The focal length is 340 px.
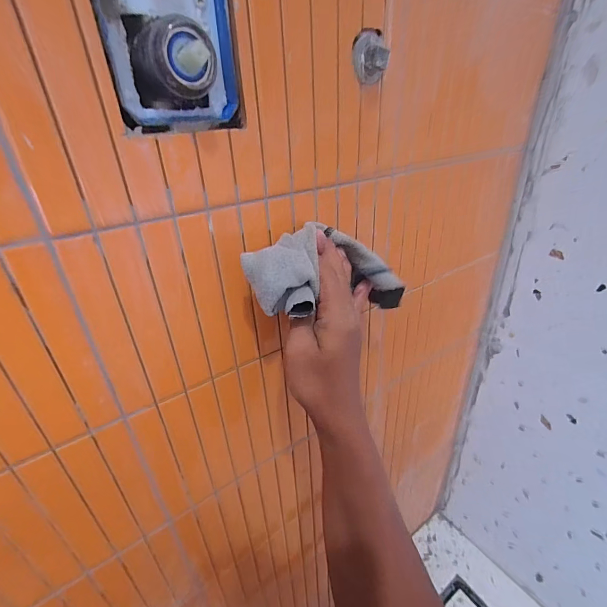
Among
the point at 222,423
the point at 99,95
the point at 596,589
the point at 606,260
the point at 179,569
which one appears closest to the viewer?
the point at 99,95

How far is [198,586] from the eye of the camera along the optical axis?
41.6cm

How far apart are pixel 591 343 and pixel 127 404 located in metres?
0.600

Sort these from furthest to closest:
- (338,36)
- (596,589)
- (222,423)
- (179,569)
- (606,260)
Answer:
(596,589)
(606,260)
(179,569)
(222,423)
(338,36)

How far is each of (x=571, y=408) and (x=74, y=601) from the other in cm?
69.1

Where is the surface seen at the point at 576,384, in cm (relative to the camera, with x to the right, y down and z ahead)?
(42.6, 12.6, 52.5)

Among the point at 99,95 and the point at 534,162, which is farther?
the point at 534,162

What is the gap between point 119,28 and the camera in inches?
7.68

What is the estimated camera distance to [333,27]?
0.251m

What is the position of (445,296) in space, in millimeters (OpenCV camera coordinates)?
(214, -11, 505)

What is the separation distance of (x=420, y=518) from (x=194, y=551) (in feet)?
2.258

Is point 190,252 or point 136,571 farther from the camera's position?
point 136,571

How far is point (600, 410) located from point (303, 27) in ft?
2.075

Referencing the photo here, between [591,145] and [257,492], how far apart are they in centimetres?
59.6

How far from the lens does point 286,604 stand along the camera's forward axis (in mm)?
587

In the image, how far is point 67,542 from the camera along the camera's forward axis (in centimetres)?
28.6

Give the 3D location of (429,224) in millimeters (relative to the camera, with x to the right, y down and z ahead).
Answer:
(157, -98, 418)

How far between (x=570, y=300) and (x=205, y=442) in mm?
531

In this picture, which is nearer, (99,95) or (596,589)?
(99,95)

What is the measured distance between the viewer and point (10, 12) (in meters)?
0.157

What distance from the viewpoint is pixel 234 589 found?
46.5 centimetres

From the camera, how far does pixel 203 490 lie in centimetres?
35.3

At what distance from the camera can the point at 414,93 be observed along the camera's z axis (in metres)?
0.321
